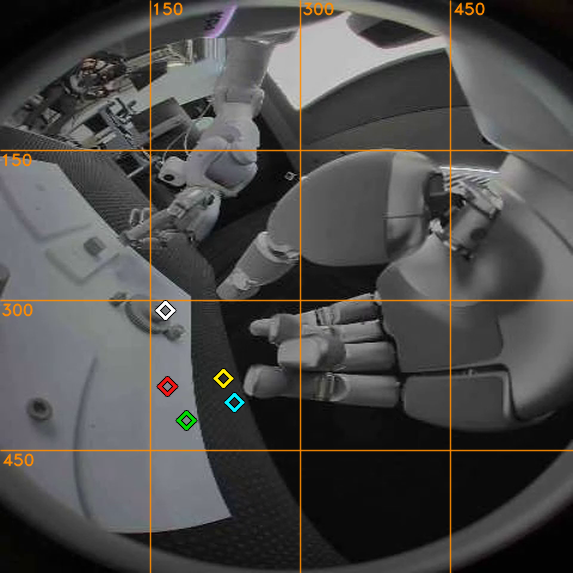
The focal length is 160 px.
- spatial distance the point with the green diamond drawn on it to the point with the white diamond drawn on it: 146 millimeters
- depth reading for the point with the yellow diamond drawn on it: 246 millimeters
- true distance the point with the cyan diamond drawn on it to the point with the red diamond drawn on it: 106 millimeters
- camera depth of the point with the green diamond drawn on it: 125 millimeters
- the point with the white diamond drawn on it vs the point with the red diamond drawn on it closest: the point with the red diamond drawn on it
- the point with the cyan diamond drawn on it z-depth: 213 millimeters
